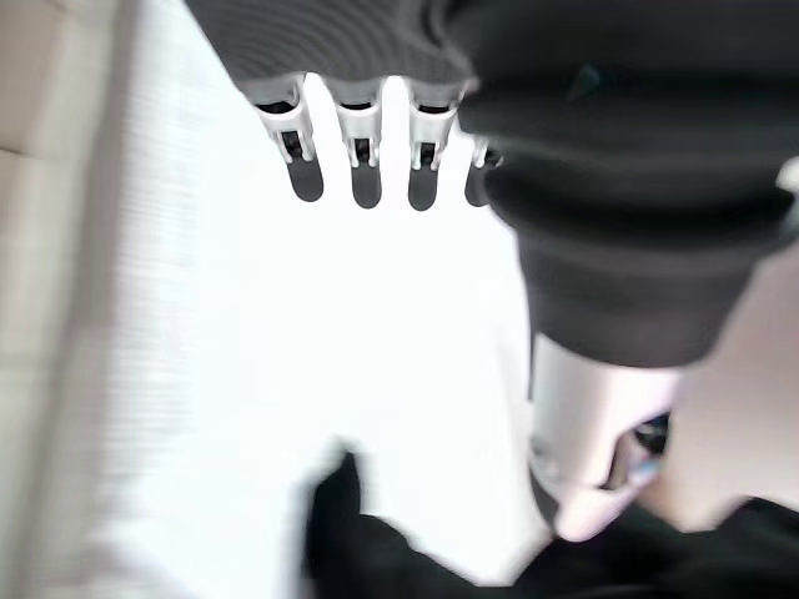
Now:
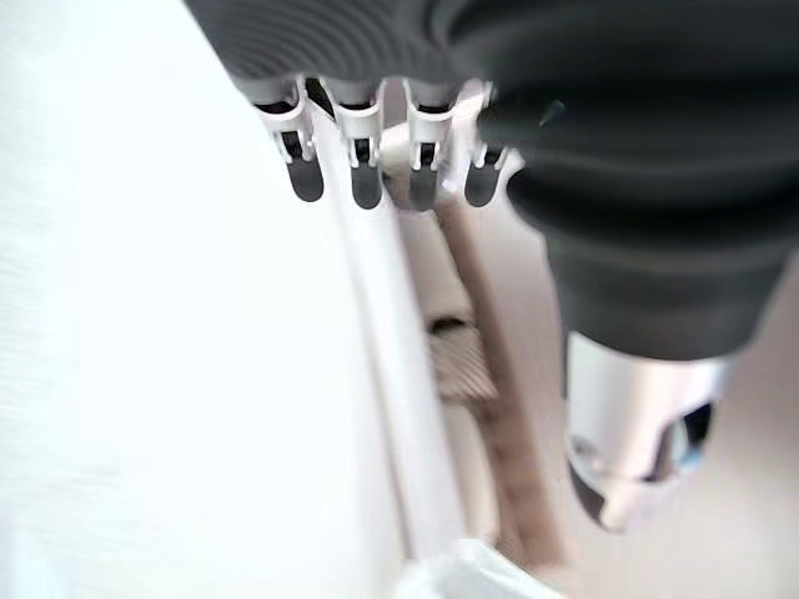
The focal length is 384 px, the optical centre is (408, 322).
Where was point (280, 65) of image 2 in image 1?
on the gripper
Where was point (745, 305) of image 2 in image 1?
on the gripper
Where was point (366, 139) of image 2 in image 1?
on the gripper
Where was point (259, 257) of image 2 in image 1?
[388, 218]
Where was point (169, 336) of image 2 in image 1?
[334, 293]
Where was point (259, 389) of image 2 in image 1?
[400, 344]
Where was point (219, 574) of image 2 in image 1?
[388, 507]
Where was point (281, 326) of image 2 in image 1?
[411, 284]
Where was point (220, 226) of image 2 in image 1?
hidden
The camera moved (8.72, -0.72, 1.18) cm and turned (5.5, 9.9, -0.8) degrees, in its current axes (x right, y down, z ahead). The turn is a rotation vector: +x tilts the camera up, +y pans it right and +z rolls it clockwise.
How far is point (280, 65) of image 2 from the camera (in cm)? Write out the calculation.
In image 1: it moves with the camera, so can't triangulate
Estimated depth ≈ 7.6 cm
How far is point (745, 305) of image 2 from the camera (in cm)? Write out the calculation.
In image 1: it moves with the camera, so can't triangulate
Estimated depth ≈ 6.0 cm
